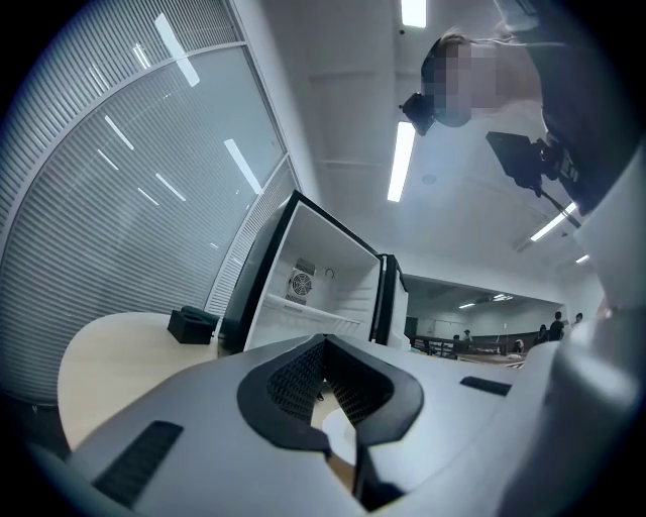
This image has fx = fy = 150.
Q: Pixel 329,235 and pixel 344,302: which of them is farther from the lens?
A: pixel 344,302
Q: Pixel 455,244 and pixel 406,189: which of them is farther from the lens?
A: pixel 455,244
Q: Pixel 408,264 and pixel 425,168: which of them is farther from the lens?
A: pixel 408,264
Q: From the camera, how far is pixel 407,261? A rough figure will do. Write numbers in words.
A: two hundred ninety-seven centimetres
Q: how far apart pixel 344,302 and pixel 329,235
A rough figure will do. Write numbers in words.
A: twenty-nine centimetres
